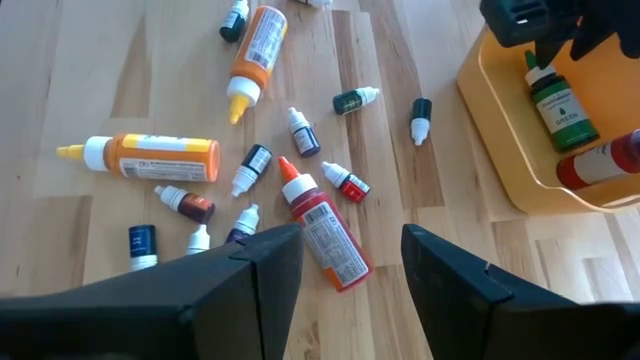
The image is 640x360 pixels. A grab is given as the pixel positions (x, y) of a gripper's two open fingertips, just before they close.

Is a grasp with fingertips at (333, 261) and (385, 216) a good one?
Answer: No

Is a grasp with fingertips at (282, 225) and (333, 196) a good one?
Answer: Yes

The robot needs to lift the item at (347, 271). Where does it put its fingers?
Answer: [[285, 236], [341, 205]]

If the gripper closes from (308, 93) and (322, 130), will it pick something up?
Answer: No

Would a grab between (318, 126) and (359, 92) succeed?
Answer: No

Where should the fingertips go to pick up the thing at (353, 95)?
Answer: [[347, 86], [363, 119]]

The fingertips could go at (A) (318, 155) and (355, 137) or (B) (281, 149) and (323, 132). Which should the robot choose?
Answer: B

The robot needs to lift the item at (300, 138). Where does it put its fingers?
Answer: [[280, 141], [319, 128]]

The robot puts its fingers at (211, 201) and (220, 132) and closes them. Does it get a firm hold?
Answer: No

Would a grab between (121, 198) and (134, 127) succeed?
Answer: Yes

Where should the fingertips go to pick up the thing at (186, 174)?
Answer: [[137, 193], [148, 133]]

